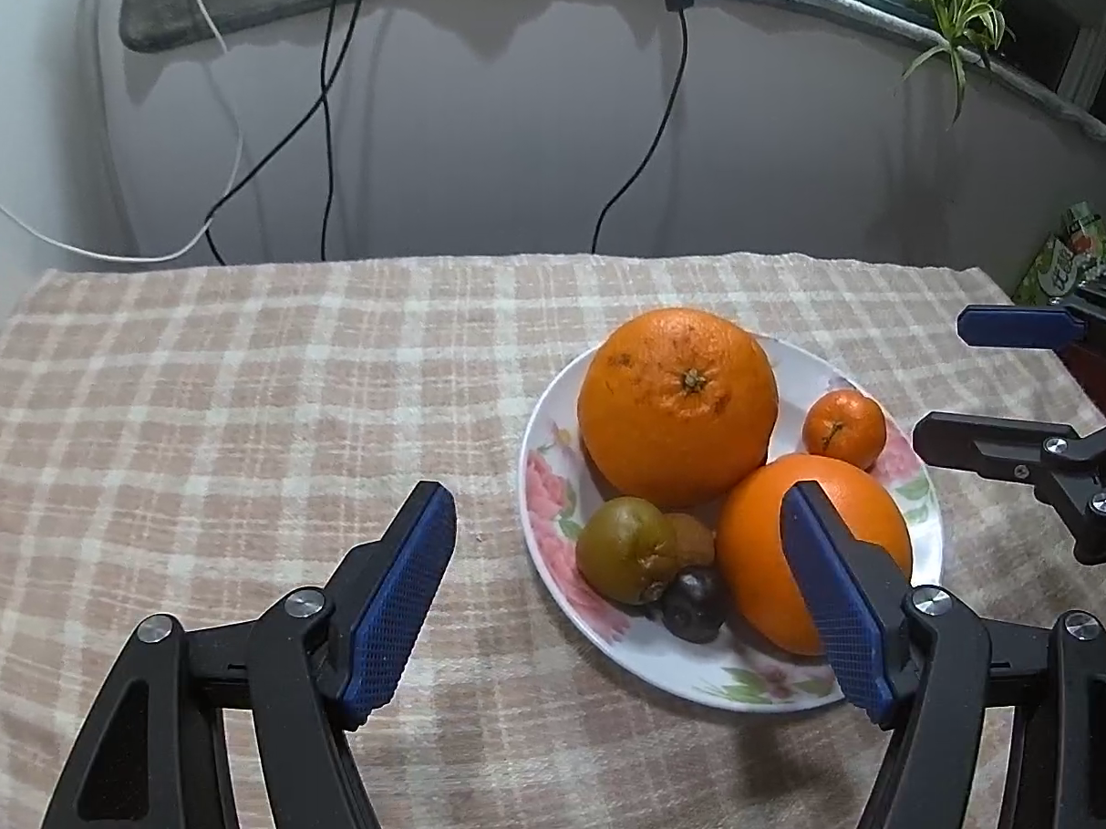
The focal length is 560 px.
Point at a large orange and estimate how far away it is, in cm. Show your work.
Position in the image: (677, 397)
Edge pixels: (585, 378), (769, 439)
Apparent span = √((769 - 585)² + (439 - 378)²) = 194 px
Real span ≈ 7.0 cm
Depth = focal length · real span / apparent span = 560 · 7.0 / 194 = 20.2 cm
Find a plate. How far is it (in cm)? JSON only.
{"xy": [728, 672], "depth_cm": 15.8}
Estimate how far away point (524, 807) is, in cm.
13.0
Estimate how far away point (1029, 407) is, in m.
0.33
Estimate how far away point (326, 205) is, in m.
0.44
